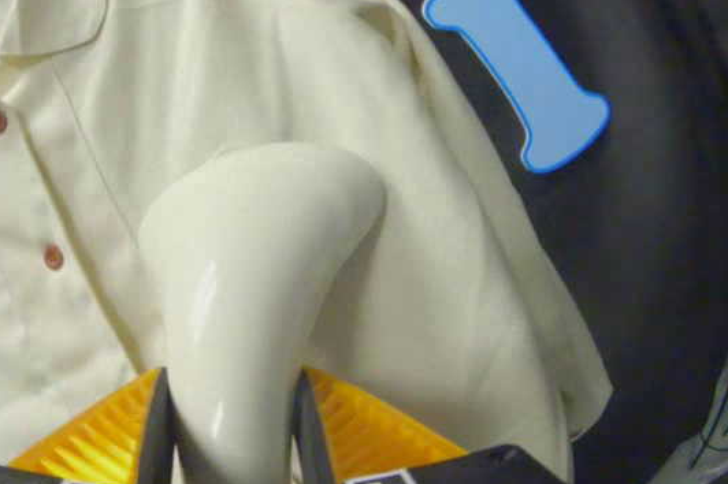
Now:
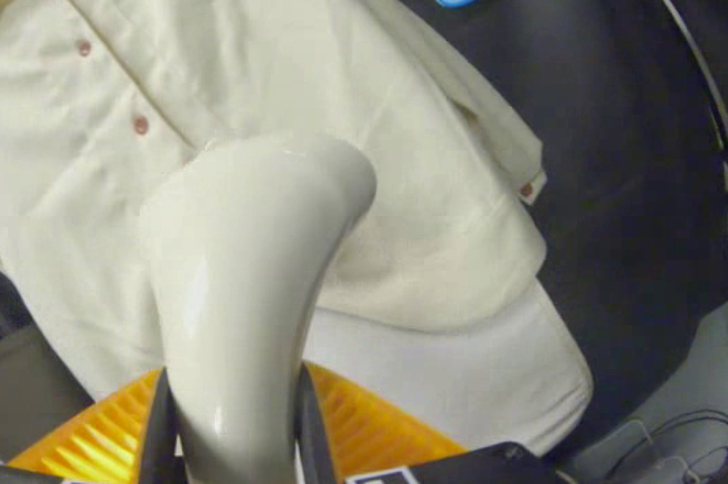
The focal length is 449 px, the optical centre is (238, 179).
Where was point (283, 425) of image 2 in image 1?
on the gripper
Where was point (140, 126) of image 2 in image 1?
hidden
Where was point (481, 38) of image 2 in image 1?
[559, 213]
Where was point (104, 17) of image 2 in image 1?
[88, 208]
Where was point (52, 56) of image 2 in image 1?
[2, 246]
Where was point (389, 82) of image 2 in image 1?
[512, 408]
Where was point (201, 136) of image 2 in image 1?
hidden
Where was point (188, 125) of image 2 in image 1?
hidden
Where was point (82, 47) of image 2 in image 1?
[48, 251]
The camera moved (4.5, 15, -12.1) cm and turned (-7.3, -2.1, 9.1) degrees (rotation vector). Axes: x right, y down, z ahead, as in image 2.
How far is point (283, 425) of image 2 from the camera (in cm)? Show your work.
Same point in image 1: it moves with the camera, so can't triangulate
Depth ≈ 10.7 cm
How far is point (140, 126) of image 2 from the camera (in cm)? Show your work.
Same point in image 1: hidden, so can't triangulate
Depth ≈ 32.3 cm
